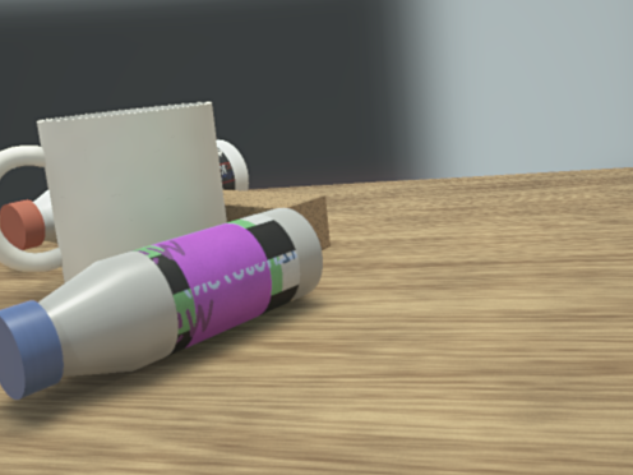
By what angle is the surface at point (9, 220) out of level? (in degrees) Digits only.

90

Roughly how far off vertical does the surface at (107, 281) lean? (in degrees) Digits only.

55

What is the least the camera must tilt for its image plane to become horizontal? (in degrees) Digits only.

76

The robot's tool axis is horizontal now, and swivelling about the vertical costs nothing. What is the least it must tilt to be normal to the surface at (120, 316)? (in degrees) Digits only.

17

